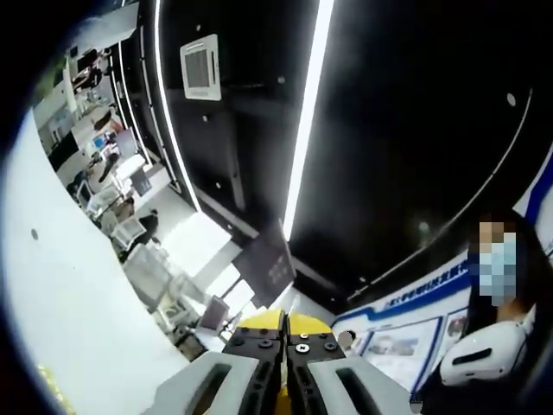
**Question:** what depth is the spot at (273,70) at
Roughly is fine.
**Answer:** 144 cm

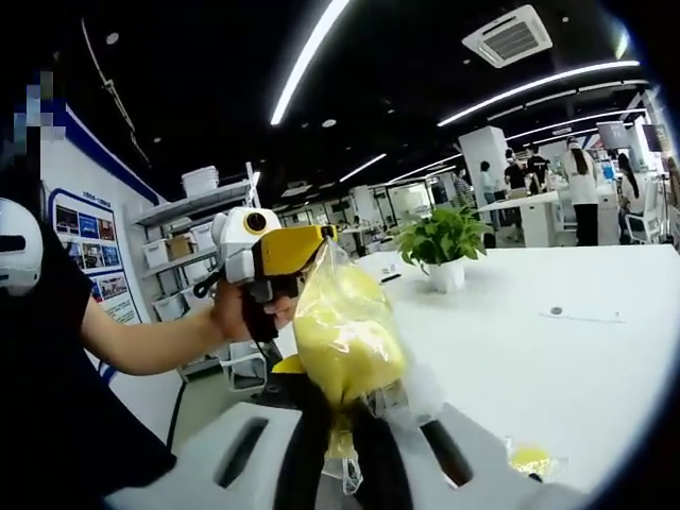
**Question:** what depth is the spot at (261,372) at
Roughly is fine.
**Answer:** 108 cm

